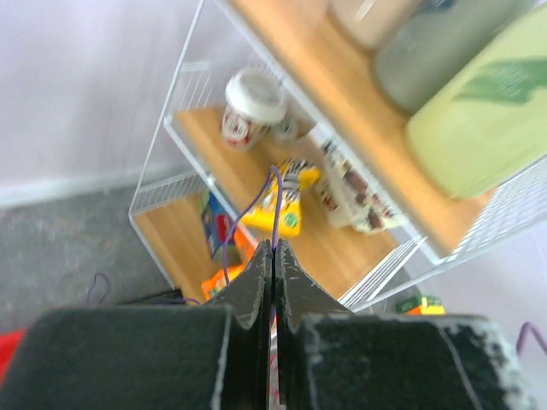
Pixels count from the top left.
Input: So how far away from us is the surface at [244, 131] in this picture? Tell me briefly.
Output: 389 mm.
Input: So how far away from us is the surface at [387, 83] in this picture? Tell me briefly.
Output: 303 mm.
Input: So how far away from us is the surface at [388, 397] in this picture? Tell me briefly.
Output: 29 mm.
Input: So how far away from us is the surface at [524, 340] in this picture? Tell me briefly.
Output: 713 mm.
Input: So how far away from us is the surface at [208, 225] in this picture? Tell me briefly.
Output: 590 mm.
